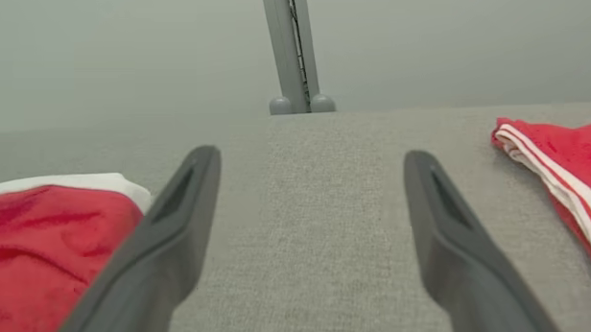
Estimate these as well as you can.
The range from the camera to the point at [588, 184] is 26 cm.
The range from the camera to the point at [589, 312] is 21 cm.
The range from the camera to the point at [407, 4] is 66 cm.
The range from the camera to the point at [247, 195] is 33 cm.
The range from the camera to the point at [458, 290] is 8 cm.
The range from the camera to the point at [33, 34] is 83 cm.
